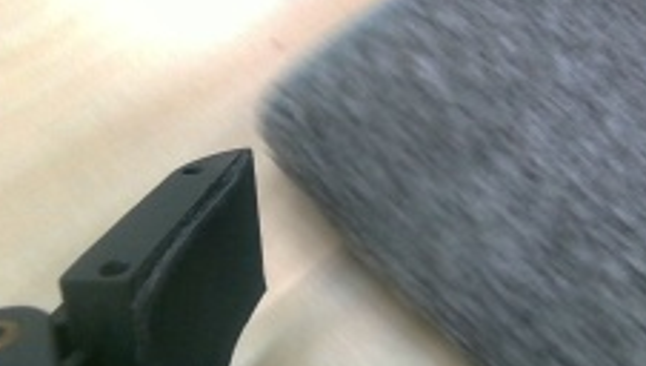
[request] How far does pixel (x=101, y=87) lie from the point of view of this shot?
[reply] Around 16 cm
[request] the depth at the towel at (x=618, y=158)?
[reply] Around 14 cm
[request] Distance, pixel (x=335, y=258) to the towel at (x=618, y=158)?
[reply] Around 7 cm
